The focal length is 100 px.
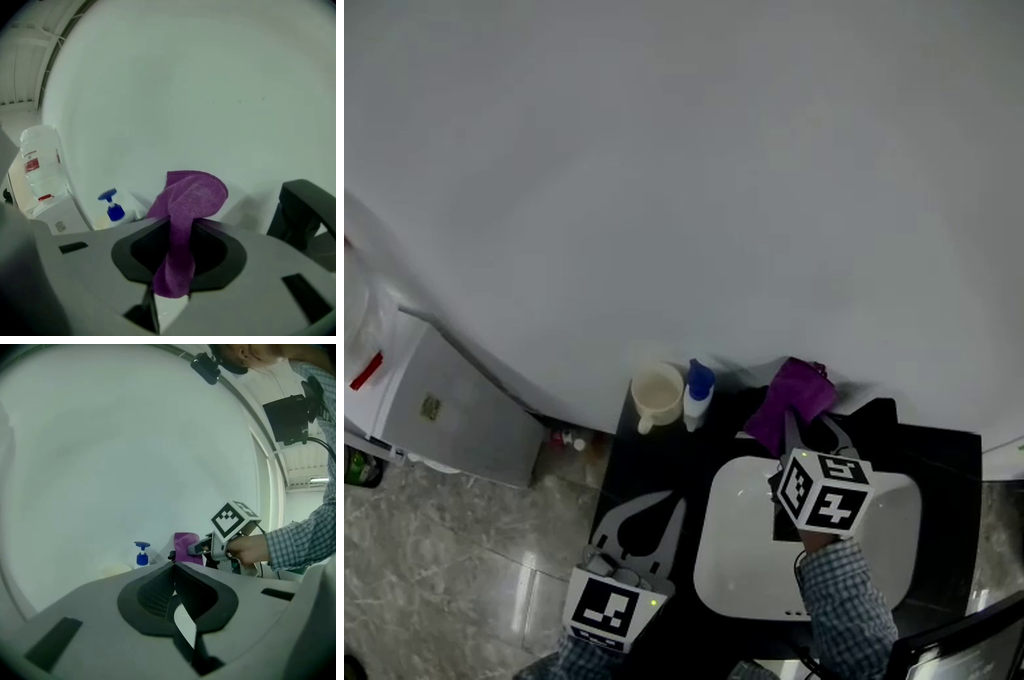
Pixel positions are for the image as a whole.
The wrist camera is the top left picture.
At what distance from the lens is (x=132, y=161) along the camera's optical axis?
200mm

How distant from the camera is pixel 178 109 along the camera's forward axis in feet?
0.446

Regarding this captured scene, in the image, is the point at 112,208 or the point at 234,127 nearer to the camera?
the point at 234,127

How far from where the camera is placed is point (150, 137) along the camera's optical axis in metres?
0.167

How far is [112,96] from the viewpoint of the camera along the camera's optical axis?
7.26 inches

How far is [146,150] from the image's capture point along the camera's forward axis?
0.179m

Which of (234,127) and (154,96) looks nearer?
(234,127)

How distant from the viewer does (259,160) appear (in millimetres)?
105

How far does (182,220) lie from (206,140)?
107 millimetres

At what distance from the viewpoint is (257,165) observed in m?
0.107

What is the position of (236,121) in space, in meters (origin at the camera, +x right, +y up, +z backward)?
(0.090, 0.063, -0.106)

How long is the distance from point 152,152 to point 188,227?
0.131 meters

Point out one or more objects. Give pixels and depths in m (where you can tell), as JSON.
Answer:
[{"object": "black faucet", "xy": [308, 210]}, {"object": "purple cloth", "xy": [188, 197], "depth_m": 0.093}]

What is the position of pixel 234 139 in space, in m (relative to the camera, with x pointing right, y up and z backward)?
(0.089, 0.039, -0.113)

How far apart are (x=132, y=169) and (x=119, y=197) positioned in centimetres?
11.0

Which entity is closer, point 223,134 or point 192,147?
point 223,134

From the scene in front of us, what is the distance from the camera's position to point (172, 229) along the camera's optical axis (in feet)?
0.293

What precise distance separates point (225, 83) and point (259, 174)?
0.455ft
